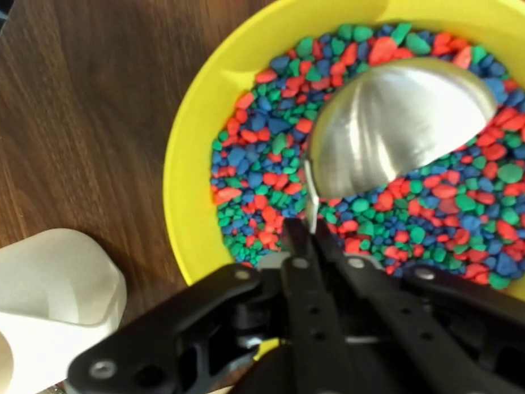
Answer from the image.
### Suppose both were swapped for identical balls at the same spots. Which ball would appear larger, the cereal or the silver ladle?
The silver ladle.

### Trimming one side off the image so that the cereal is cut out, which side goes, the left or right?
Right.

